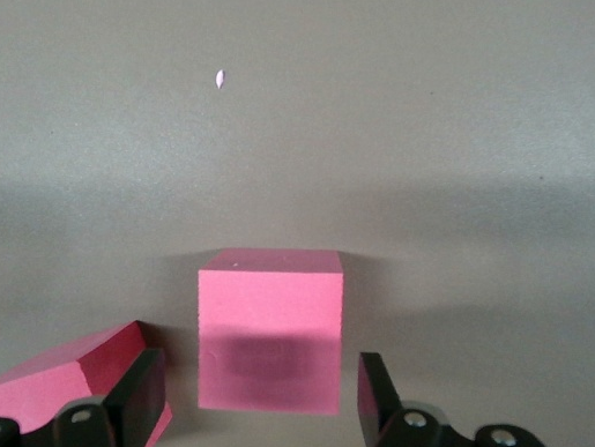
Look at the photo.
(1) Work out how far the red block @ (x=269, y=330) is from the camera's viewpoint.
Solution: around 0.186 meters
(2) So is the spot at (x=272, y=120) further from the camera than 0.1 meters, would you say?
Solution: yes
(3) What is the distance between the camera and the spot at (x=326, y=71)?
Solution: around 0.232 meters
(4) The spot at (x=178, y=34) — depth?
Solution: around 0.234 meters
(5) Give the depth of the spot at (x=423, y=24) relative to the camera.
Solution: around 0.227 meters
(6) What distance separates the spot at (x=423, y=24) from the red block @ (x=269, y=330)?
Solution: around 0.169 meters
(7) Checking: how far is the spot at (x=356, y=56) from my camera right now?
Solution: around 0.230 meters
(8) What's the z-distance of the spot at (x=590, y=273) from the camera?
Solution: around 0.234 meters
